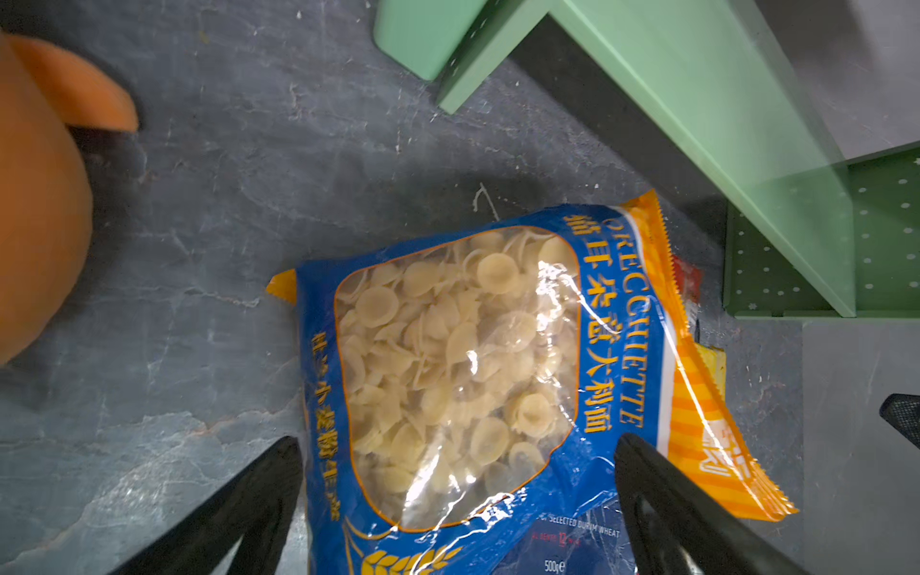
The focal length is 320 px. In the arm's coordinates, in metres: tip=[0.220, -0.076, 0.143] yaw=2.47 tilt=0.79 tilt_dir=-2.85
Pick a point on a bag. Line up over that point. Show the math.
Bag: pixel (463, 358)
Spot straight below the gripper: (389, 412)
Offset right in the image ≈ 0.034 m
Offset up in the image ≈ 0.022 m
Image right, in the arm's axes = (cos(yaw), sin(yaw)) = (cos(2.47), sin(2.47)) = (-0.783, 0.622)
Image up, in the arm's axes = (-sin(yaw), cos(yaw)) = (-0.622, -0.783)
Move = offset right × image right + offset up × image up = 0.034 × (-0.783, 0.622) + 0.022 × (-0.622, -0.783) = (-0.040, 0.004) m
Target = tip + move = (0.220, -0.076) + (-0.040, 0.004) = (0.180, -0.072) m
Distance to move = √((-0.040)² + 0.004²) = 0.040 m
Lined up before moving (within 0.02 m)? 0.040 ≥ 0.02, so no
